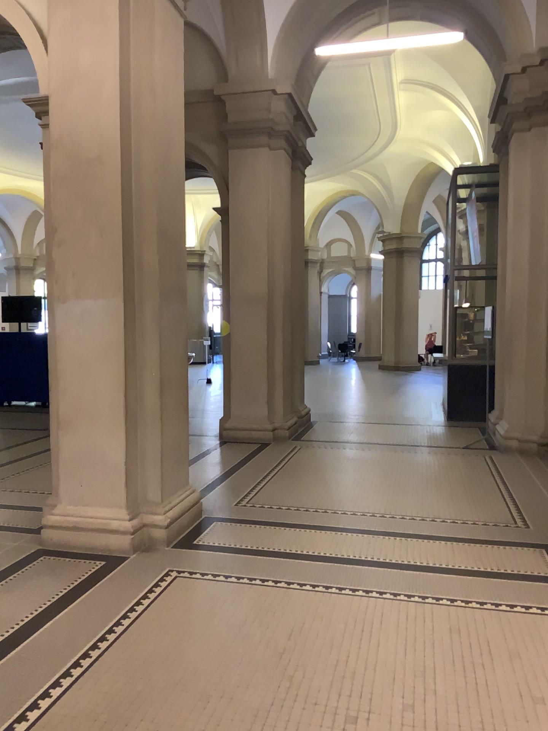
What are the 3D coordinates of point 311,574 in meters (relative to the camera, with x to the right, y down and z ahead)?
(0.24, 1.36, 3.82)

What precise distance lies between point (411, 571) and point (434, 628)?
74 centimetres

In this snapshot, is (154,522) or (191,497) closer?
(154,522)

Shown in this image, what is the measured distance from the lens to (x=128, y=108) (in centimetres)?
422

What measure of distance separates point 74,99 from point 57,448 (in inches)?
95.7

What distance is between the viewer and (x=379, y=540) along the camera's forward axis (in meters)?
4.43

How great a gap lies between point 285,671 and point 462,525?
2362 mm

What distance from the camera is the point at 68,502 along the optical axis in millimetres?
4336

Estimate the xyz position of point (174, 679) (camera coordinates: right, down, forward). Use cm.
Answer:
(-43, 142, 267)

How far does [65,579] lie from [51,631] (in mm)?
684

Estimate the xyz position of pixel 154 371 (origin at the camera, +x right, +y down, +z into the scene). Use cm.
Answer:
(-85, 10, 432)

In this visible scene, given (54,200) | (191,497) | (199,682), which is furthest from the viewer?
(191,497)

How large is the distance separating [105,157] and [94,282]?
2.82 ft

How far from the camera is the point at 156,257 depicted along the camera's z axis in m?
4.27

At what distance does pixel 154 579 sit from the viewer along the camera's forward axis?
3729 mm

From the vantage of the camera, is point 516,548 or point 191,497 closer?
point 516,548

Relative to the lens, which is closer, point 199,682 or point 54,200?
point 199,682

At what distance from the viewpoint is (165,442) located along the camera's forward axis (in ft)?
14.5

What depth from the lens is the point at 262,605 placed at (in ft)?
11.2

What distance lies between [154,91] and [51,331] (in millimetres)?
1834

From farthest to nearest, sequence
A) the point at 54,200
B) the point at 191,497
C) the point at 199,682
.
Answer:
1. the point at 191,497
2. the point at 54,200
3. the point at 199,682

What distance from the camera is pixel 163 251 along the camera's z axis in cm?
428

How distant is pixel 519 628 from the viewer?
10.3 feet
